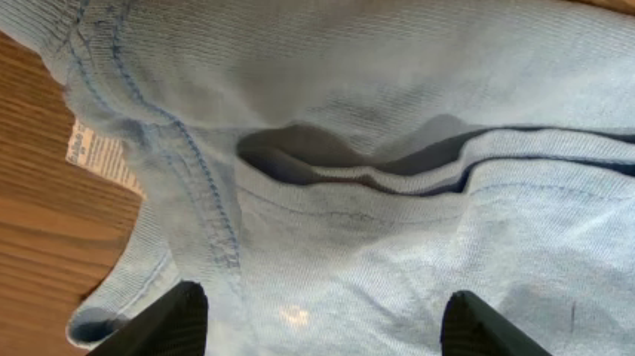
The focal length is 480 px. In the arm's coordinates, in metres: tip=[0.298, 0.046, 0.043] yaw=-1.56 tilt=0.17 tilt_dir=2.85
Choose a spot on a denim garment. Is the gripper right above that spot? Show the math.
Denim garment: at (410, 141)
Going straight down, the gripper lands at: (333, 164)
Offset right in the image ≈ 0.020 m
Offset up in the image ≈ 0.008 m
Image right, in the arm's axes = (cos(yaw), sin(yaw)) = (cos(-1.56), sin(-1.56)) = (0.011, -1.000)
Image up, in the arm's axes = (-sin(yaw), cos(yaw)) = (1.000, 0.011)
Move = offset right * image right + offset up * image up = 0.020 * (0.011, -1.000) + 0.008 * (1.000, 0.011) = (0.008, -0.020) m
Goal = tip + move = (0.298, 0.046) + (0.008, -0.020) = (0.306, 0.026) m
Distance to move = sqrt(0.008^2 + (-0.020)^2) = 0.022 m
Lined up (within 0.02 m)? 0.022 >= 0.02, so no
